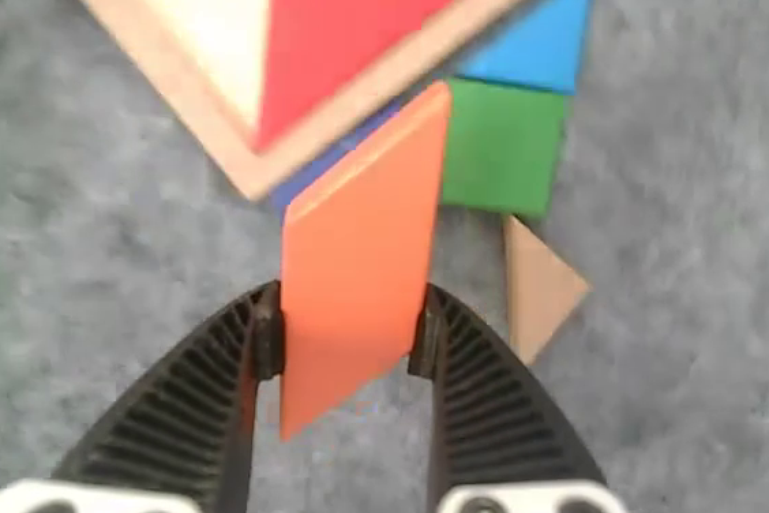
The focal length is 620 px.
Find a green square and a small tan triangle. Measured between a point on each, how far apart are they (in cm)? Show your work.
Green square: pixel (506, 128), depth ≈ 17.9 cm
Small tan triangle: pixel (544, 289), depth ≈ 18.8 cm
Gap in the image plane ≈ 5.0 cm
Depth gap = 18.8 − 17.9 = 0.9 cm
Total distance = √(gap in the image plane² + depth gap²) = √(5.0² + 0.9²) = 5.1 cm
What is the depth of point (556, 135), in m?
0.18
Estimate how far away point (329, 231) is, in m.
0.12
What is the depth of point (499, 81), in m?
0.18
